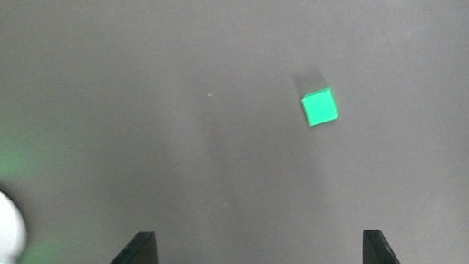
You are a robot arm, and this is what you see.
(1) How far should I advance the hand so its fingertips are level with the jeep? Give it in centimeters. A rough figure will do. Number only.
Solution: No jeep in this image
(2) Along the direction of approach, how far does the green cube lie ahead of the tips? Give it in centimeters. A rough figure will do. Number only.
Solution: 29
